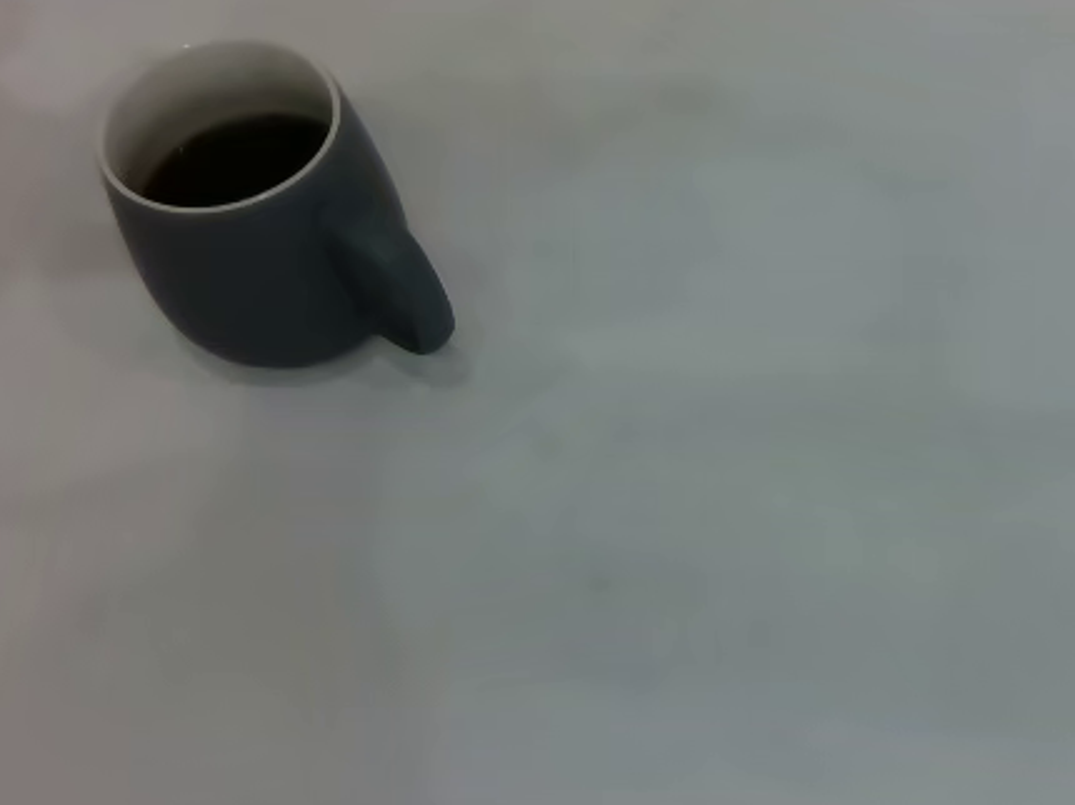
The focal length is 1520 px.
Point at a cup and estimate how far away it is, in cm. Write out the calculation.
Pixel: (261, 218)
Endpoints: (182, 50), (329, 362)
Size in the image = sqrt((329 - 182)^2 + (362 - 50)^2) = 345 px
Real size: about 11.9 cm
Depth = focal length * real size / size in the image = 1520 * 11.9 / 345 = 52.4 cm
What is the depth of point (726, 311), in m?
0.582
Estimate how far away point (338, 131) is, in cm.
51.6
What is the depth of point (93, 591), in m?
0.527
